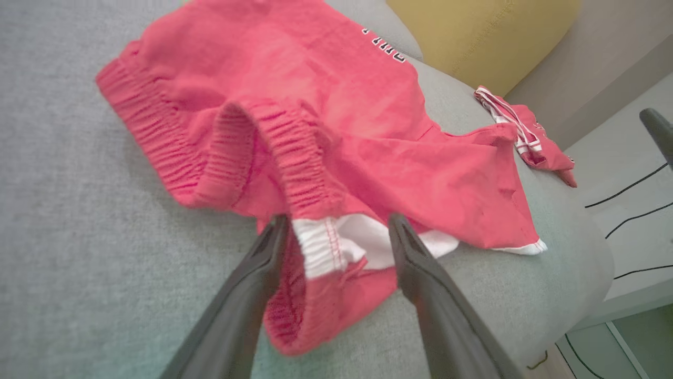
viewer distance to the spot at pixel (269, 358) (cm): 11
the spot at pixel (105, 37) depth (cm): 15
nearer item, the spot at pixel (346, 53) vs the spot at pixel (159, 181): spot at pixel (159, 181)
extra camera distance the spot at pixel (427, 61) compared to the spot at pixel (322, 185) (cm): 66
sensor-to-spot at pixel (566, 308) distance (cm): 26
